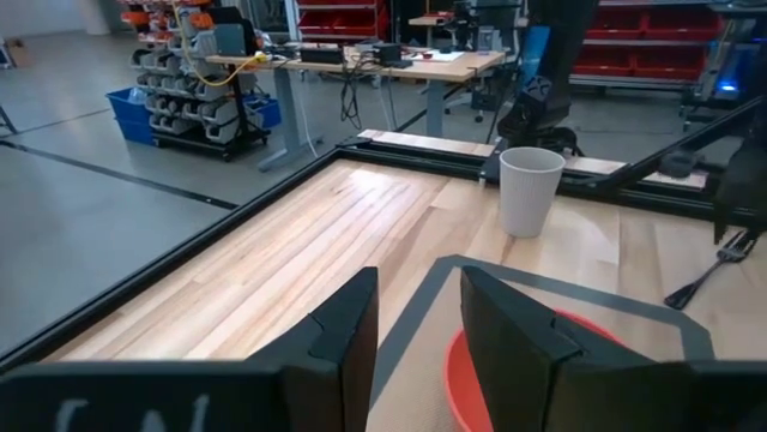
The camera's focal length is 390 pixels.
What's the overall length of the white cup? Roughly is fine. Tell me briefly.
Answer:
Maybe 126 mm.
Measure how far the white cup near (529, 190) and the dark fork near (704, 275) are from each other. Roughly is fine. Tell me briefly.
Answer:
The distance is about 230 mm.
What would you say the width of the white cup is? Roughly is fine. Tell me briefly.
Answer:
Roughly 70 mm.
